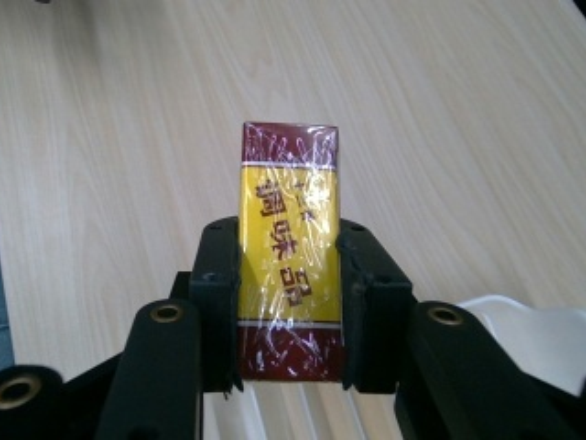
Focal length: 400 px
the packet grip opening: 0.022 m.
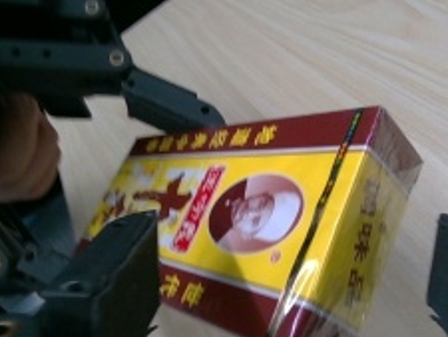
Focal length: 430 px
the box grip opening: 0.059 m.
